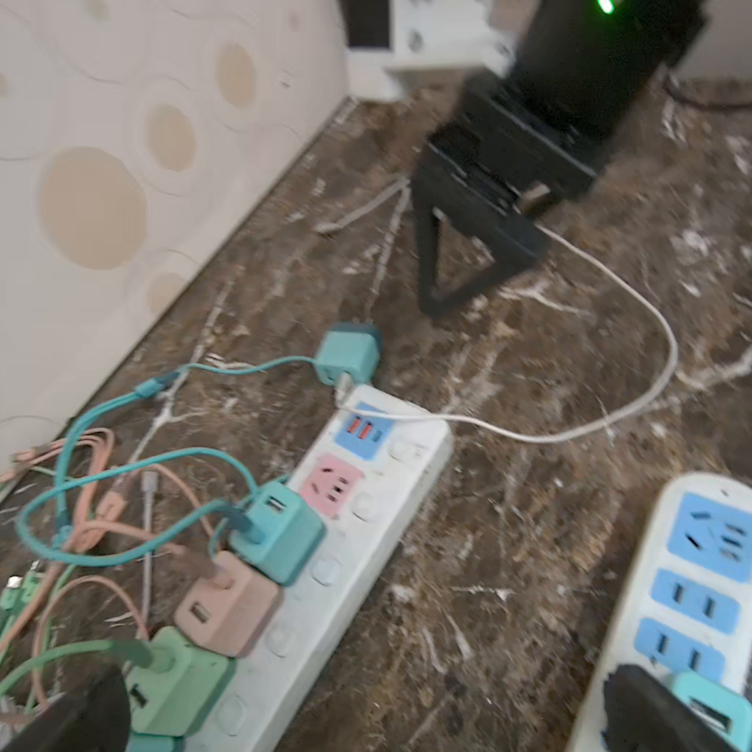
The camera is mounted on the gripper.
Measured against the long white plastic power strip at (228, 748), the teal plug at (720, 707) falls to the right in the image.
depth from camera, the long white plastic power strip vs the teal plug: farther
